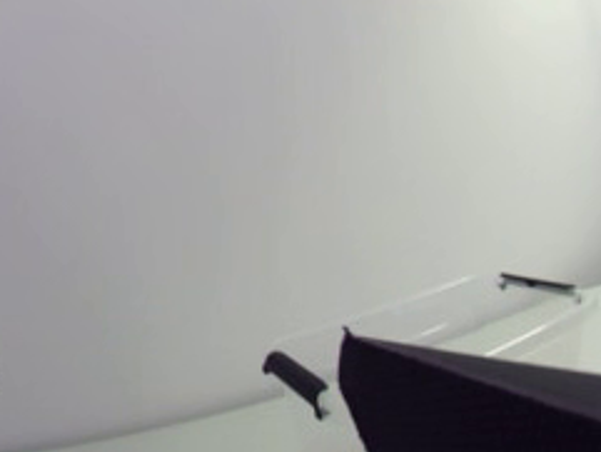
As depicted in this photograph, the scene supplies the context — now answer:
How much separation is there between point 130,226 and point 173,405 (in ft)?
0.89

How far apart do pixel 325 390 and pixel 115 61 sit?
540 mm

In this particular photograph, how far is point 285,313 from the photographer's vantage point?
0.83 metres

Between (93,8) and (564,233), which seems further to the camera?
(564,233)

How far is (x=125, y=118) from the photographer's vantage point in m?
0.73

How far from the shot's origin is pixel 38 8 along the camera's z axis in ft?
2.21

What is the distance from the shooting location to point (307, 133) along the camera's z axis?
82.7cm

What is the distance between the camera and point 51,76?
69.0cm

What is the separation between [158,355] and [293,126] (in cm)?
38.4

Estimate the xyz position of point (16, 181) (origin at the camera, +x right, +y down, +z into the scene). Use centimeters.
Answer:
(-37.8, -6.0, 68.6)

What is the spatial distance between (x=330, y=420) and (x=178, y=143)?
0.49 meters

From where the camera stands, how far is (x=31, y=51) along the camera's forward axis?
0.68m

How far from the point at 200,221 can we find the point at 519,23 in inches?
27.40

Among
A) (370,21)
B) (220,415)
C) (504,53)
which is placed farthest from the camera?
(504,53)

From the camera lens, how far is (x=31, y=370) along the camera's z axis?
27.93 inches

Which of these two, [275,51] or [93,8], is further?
[275,51]

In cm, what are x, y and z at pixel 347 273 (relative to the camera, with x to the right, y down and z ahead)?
(7.4, 7.2, 86.6)

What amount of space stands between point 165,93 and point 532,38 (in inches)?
27.48

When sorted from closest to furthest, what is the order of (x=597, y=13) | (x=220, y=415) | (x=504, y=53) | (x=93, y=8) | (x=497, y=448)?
1. (x=497, y=448)
2. (x=93, y=8)
3. (x=220, y=415)
4. (x=504, y=53)
5. (x=597, y=13)

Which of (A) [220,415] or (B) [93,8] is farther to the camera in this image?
(A) [220,415]

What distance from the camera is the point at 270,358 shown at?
48.7 cm

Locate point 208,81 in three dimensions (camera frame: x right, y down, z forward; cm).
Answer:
(-12.5, -20.3, 76.8)

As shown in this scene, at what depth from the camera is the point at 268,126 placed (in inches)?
31.70
